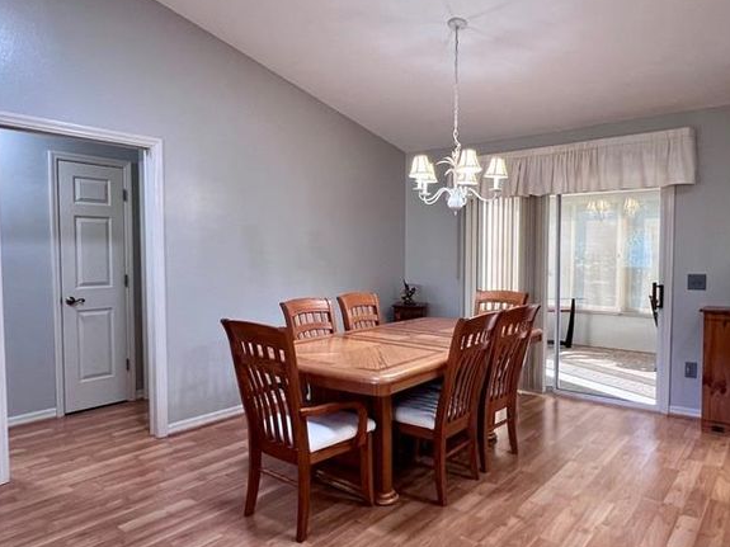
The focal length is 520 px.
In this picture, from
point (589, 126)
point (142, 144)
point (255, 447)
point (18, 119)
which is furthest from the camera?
point (589, 126)

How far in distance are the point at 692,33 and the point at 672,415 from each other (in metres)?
2.71

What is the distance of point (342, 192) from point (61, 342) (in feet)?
8.67

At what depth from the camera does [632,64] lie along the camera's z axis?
11.1 feet

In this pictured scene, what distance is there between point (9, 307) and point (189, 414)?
152 cm

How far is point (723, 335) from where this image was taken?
3467mm

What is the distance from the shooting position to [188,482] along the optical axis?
9.57ft

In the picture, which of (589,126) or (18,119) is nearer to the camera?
(18,119)

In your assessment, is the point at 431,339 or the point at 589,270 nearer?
the point at 431,339

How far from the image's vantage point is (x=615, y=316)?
5.17 m

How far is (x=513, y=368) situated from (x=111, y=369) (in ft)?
10.9

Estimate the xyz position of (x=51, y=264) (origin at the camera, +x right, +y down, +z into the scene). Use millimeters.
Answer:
(-2398, -68, 4048)

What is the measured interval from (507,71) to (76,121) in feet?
9.41

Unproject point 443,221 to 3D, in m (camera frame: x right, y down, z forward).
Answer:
(0.83, -0.54, 5.35)

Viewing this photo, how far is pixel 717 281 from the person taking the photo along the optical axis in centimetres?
376

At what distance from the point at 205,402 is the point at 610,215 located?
3.76 m

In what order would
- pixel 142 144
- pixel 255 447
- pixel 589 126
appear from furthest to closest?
pixel 589 126
pixel 142 144
pixel 255 447

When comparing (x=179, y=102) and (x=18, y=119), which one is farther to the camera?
(x=179, y=102)

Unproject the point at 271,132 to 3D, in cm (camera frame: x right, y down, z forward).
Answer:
(-76, -115, 427)

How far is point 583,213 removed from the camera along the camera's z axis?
461 cm

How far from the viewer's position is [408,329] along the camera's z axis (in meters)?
3.58

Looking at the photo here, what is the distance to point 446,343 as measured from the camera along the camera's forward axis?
3.02 meters

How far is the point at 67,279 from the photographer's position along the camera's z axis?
13.6ft
